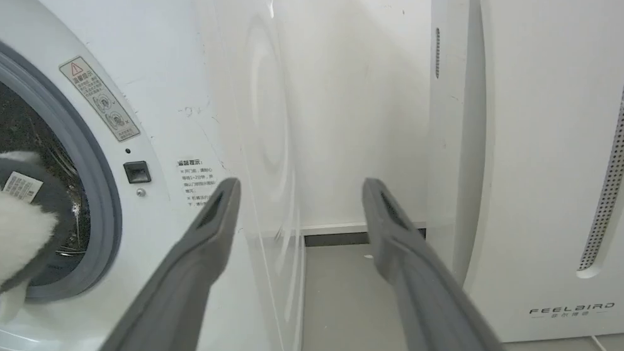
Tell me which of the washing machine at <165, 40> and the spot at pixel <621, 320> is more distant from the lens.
spot at pixel <621, 320>
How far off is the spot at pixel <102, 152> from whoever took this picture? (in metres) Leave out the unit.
0.291
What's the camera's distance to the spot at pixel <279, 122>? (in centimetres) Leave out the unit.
59.7
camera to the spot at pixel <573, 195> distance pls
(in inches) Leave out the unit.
17.3
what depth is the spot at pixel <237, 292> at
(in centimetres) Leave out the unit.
32.8
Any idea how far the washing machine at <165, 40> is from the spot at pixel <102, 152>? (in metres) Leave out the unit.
0.139
